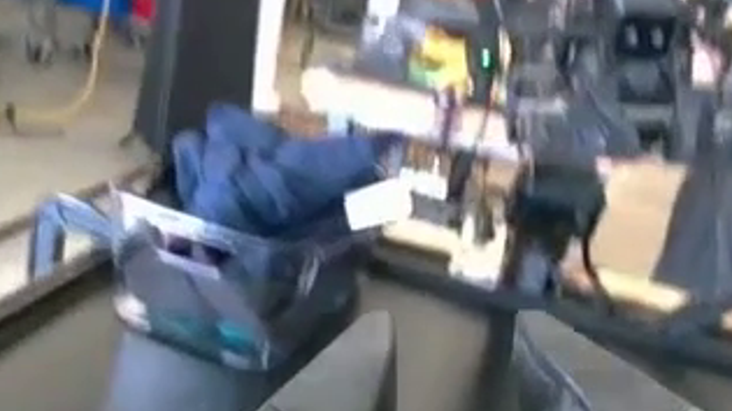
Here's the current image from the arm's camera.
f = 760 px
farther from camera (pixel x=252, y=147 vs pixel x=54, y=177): pixel x=54, y=177
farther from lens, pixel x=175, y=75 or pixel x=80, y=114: pixel x=80, y=114
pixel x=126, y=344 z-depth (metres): 0.57
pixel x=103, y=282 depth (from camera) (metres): 0.65
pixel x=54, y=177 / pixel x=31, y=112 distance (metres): 0.92
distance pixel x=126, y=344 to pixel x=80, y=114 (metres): 4.02
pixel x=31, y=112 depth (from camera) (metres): 4.08
